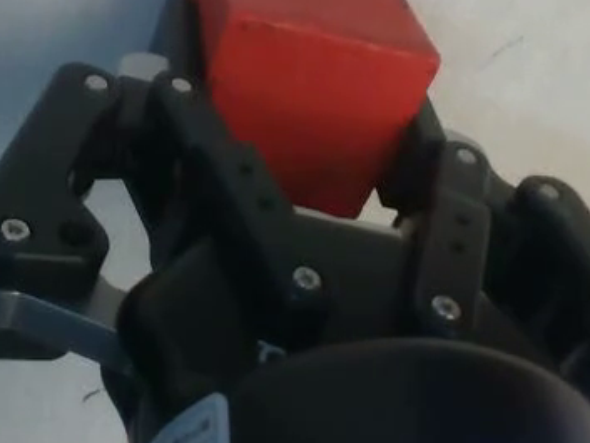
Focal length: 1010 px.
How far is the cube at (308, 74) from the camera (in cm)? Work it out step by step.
True size: about 5.0 cm
Opposite edges: (201, 43), (420, 108)
Size in the image = sqrt((420 - 201)^2 + (108 - 43)^2) = 228 px
Depth = focal length * true size / size in the image = 1010 * 5.0 / 228 = 22.1 cm
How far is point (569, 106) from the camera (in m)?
0.30
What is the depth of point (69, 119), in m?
0.19
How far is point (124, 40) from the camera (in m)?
0.28
